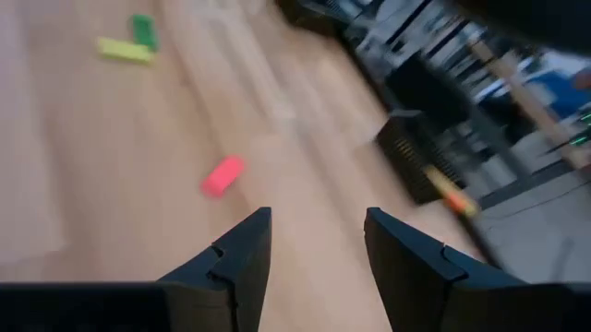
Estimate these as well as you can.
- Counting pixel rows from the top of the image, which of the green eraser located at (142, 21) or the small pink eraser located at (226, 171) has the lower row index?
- the green eraser
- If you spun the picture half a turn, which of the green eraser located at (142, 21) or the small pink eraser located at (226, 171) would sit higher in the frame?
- the small pink eraser
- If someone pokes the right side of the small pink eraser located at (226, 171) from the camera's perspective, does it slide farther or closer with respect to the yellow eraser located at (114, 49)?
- closer
